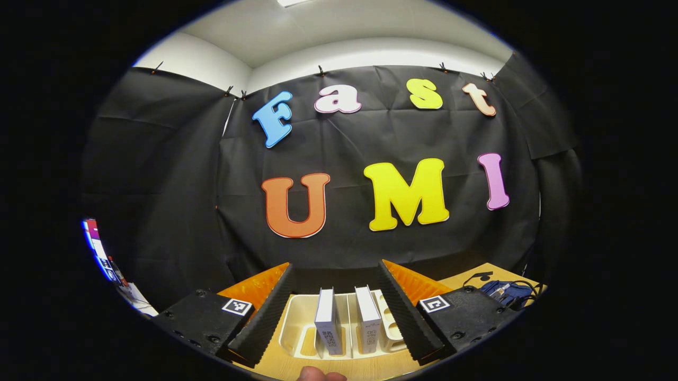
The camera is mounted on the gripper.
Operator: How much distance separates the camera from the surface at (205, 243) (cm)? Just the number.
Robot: 56.7
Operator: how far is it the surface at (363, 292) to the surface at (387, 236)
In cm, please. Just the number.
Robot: 33.2
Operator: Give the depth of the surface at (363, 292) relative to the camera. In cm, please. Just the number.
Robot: 32.0
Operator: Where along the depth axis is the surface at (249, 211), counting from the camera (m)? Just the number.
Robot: 0.687
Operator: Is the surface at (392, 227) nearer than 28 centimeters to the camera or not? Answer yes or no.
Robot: no
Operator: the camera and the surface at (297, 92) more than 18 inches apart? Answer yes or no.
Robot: yes
